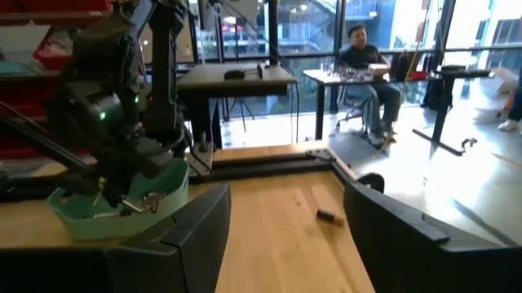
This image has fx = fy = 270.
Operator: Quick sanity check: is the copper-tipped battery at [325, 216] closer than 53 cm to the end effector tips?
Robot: Yes
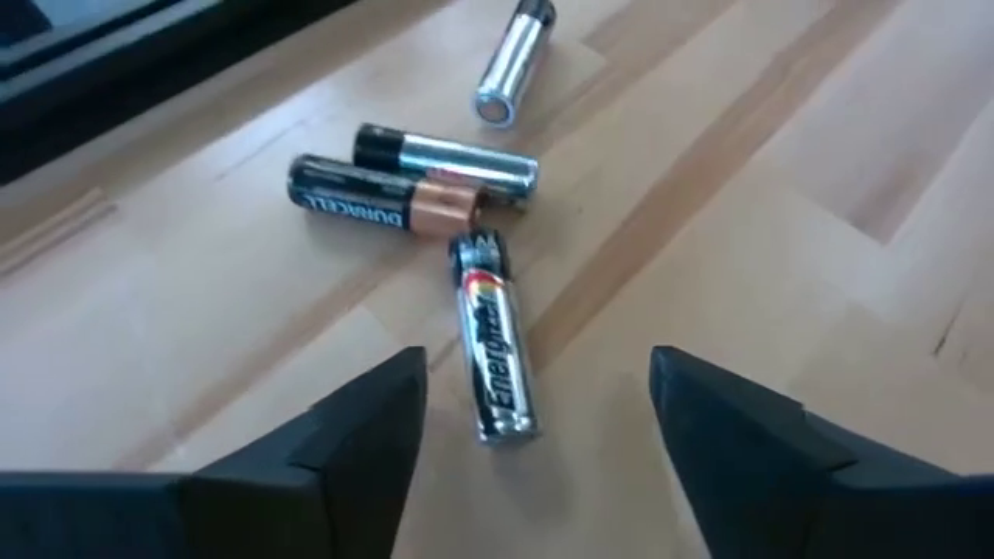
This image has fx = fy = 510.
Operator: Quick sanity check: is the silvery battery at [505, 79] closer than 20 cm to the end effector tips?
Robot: Yes
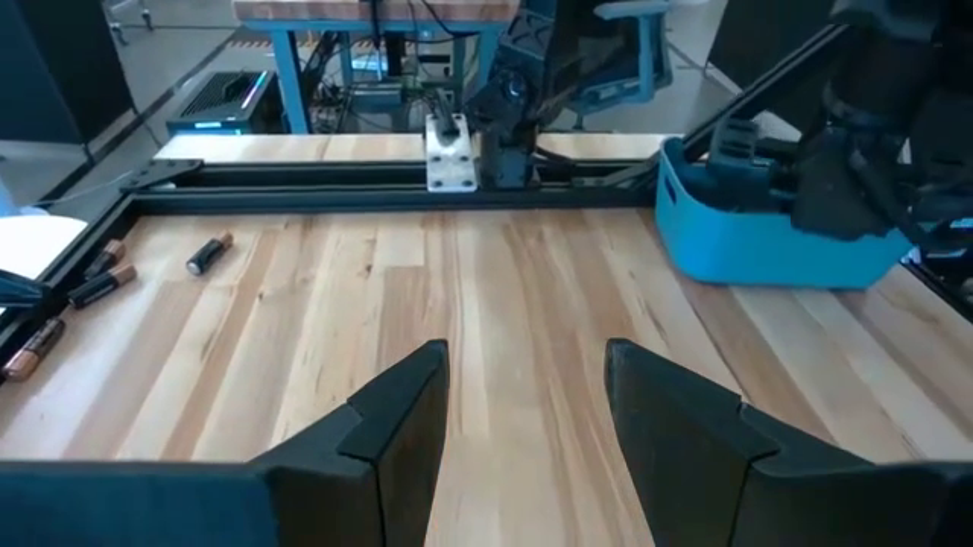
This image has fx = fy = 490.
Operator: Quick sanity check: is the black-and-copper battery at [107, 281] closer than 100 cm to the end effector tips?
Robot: Yes
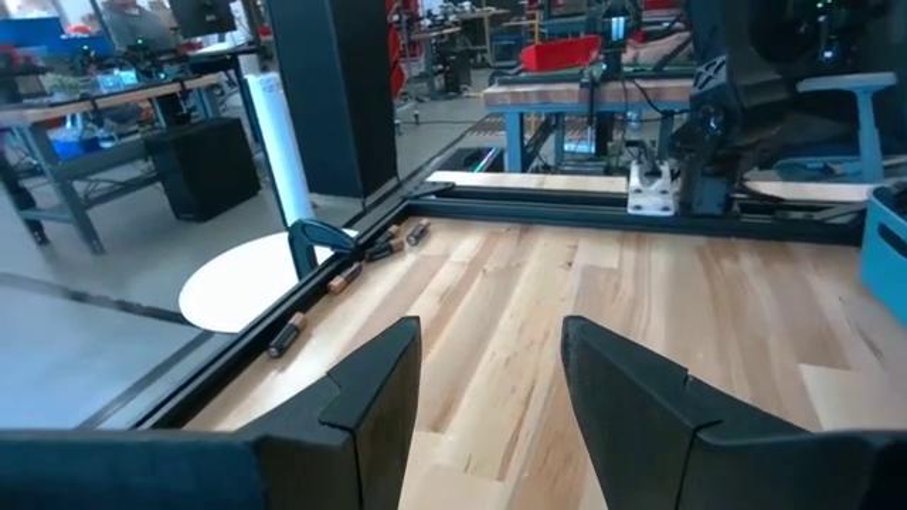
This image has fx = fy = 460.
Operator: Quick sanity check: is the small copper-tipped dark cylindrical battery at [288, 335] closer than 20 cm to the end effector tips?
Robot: No
